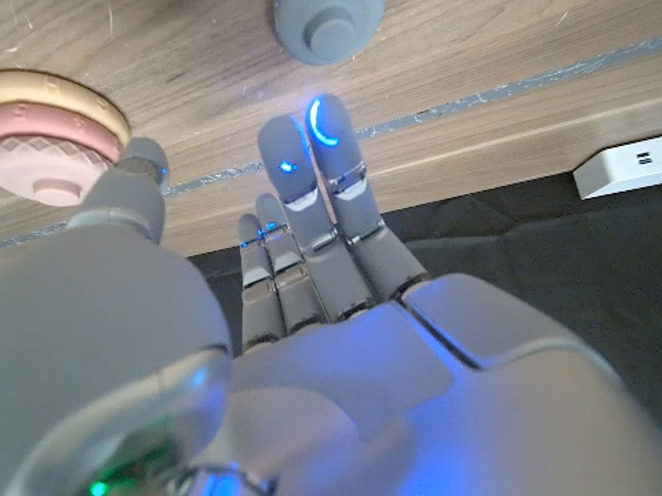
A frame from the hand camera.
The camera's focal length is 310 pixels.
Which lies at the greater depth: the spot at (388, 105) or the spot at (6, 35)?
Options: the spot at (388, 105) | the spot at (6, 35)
the spot at (388, 105)

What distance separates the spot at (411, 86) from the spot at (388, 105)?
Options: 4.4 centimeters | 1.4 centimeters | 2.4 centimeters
2.4 centimeters

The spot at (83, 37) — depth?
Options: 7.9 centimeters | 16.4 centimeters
16.4 centimeters

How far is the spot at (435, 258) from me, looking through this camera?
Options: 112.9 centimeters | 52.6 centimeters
52.6 centimeters

